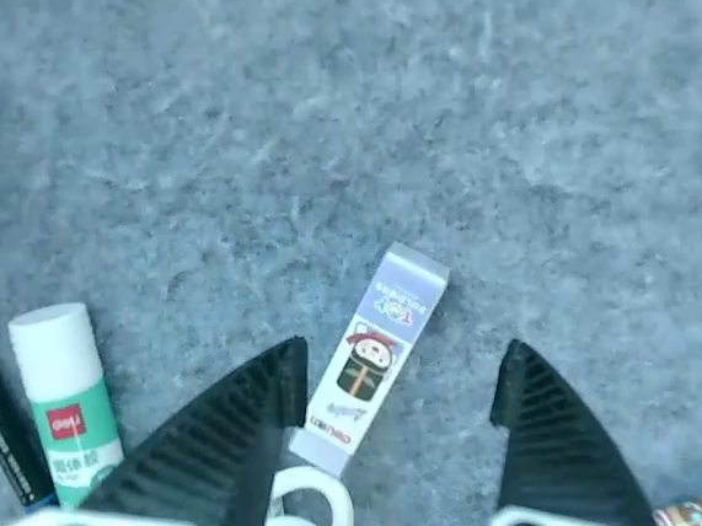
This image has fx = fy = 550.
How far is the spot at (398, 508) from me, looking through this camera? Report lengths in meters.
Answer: 0.163 meters.
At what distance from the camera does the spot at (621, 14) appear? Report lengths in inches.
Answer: 4.9 inches.
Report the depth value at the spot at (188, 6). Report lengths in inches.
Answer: 5.6 inches.
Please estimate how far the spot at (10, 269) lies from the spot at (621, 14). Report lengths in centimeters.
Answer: 18.0 centimeters.
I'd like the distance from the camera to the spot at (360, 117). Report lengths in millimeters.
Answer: 139 millimeters.
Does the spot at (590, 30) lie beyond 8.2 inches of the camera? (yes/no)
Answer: No.
